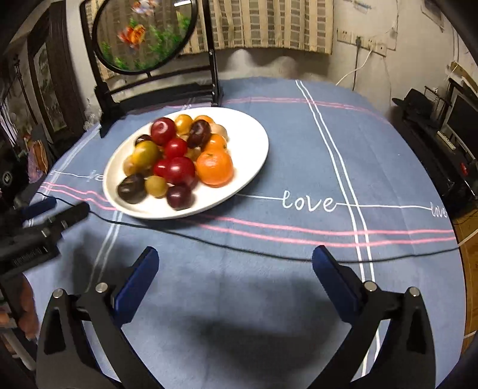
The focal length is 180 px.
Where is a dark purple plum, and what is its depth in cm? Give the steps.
Location: (199, 133)
Edges: (189, 130), (209, 140)
Size in pixels = sqrt((209 - 189)^2 + (140 - 130)^2) = 22 px
True size: about 2.9 cm
Distance = focal length * true size / size in pixels = 180 * 2.9 / 22 = 23.7 cm
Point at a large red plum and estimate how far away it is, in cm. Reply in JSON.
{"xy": [162, 130], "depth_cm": 22.6}
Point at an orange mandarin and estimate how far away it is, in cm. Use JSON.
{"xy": [214, 167], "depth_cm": 20.9}
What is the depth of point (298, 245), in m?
0.174
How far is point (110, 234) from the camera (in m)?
0.204
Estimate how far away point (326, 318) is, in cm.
12.3
